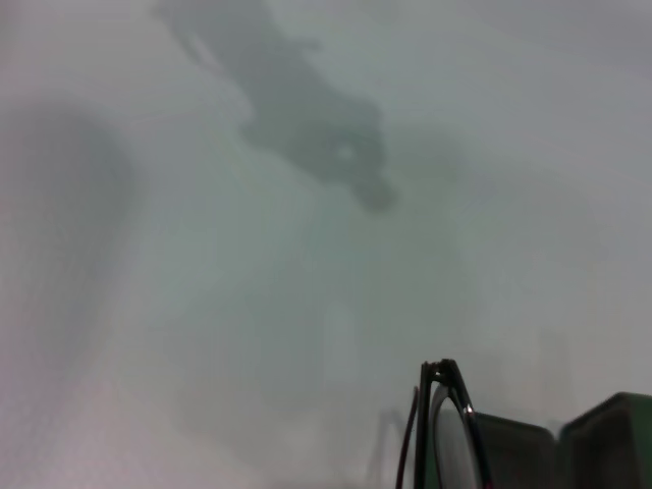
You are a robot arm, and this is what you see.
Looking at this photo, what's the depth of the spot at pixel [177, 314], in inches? 10 inches
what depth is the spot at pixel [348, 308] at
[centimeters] 29 centimeters
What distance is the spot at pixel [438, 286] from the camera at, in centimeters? 33 centimeters
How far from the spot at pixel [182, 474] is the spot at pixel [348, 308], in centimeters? 11 centimeters
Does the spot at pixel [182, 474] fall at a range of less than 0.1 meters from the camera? no
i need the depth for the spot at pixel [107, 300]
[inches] 10 inches
